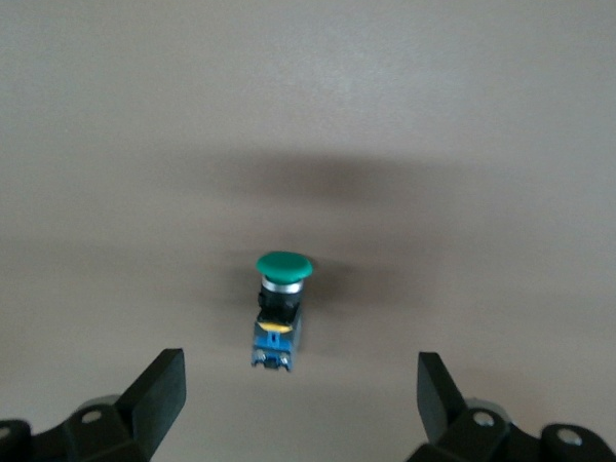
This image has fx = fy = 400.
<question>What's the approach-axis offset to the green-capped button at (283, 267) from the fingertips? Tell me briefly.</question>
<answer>Roughly 105 millimetres.</answer>
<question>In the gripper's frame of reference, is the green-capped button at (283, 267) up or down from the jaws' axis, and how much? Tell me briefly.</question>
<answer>Target offset 14 millimetres up.</answer>
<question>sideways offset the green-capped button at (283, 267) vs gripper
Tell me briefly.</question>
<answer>20 millimetres to the left or so.</answer>
